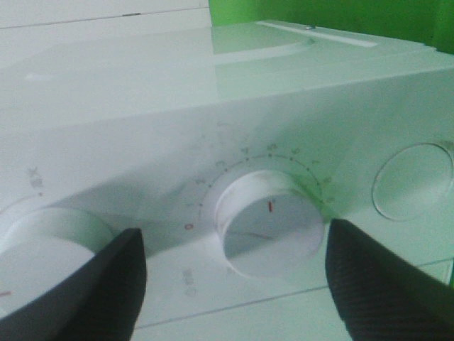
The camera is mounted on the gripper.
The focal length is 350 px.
Robot, how far forward along the tool axis is the round button at pixel (413, 181) from your fingertips? [centimeters]
Answer: 2.4 centimetres
Tell me the horizontal and vertical moves to align the end effector with the round button at pixel (413, 181). [centimeters]
Answer: Right by 7.3 centimetres, then up by 1.4 centimetres
